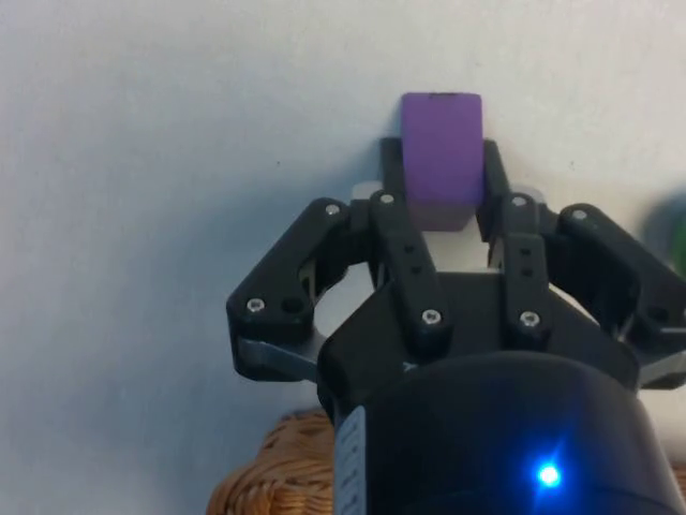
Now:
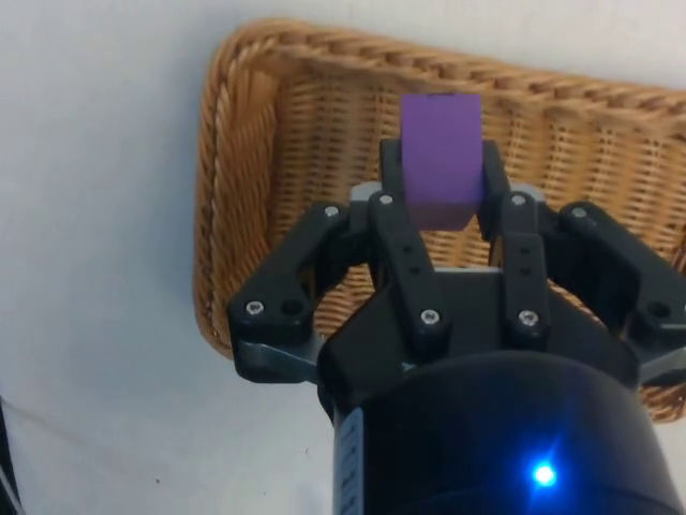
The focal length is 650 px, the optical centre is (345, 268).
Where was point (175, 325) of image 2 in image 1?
out of view
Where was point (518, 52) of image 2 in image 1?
hidden
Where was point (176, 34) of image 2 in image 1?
[177, 392]
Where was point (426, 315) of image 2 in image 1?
moved
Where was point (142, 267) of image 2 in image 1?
out of view
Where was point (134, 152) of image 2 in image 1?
[129, 476]
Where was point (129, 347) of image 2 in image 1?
out of view
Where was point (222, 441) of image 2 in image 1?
out of view
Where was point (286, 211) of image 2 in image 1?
out of view
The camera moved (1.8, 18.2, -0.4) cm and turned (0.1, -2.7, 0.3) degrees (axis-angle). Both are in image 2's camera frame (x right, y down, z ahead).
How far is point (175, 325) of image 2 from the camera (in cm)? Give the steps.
In image 1: out of view, so can't triangulate
Depth by eye ≈ 44.4 cm
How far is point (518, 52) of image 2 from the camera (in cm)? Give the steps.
In image 1: hidden, so can't triangulate
Depth by eye ≈ 33.0 cm
